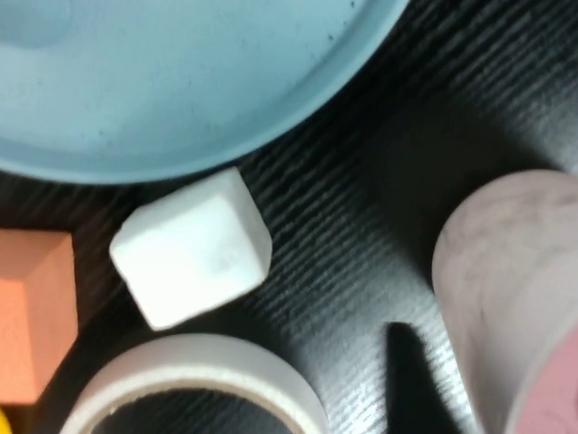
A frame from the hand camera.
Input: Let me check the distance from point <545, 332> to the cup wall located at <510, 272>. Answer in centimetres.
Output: 2.1 cm
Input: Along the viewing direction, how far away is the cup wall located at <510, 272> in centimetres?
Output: 12.7 cm
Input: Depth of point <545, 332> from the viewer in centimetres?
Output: 10.8 cm
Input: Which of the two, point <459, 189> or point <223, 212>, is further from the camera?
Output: point <459, 189>
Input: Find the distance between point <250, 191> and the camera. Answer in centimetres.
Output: 17.2 cm
